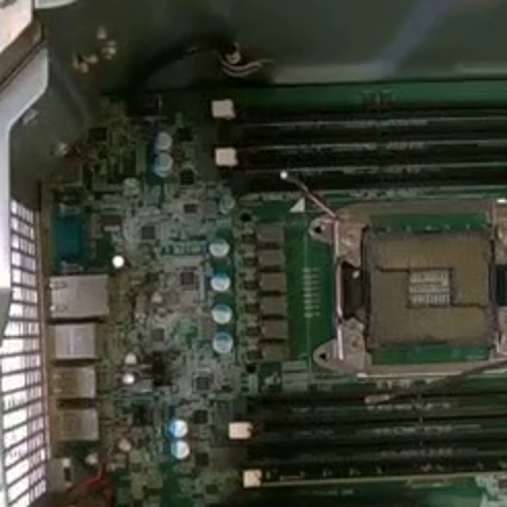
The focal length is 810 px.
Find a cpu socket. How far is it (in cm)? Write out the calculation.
Pixel: (437, 297)
Edge pixels: (427, 203), (432, 374)
Apparent size = √((432 - 427)² + (374 - 203)²) = 171 px
True size ≈ 7.6 cm
Distance = focal length × true size / apparent size = 810 × 7.6 / 171 = 36.0 cm
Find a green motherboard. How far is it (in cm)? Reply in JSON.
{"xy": [479, 413], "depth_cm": 35.8}
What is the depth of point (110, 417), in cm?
35.5
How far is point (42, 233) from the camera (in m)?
0.335
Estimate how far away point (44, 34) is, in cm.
22.0
